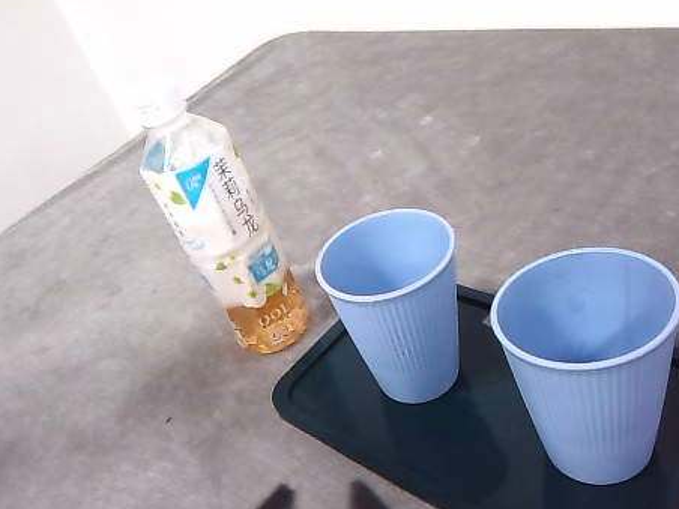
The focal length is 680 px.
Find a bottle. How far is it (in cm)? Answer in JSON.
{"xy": [191, 168], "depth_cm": 40.4}
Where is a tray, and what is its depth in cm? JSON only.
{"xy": [464, 451], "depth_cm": 39.7}
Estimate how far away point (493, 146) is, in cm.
61.6
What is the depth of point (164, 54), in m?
1.11
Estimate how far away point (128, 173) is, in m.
0.84
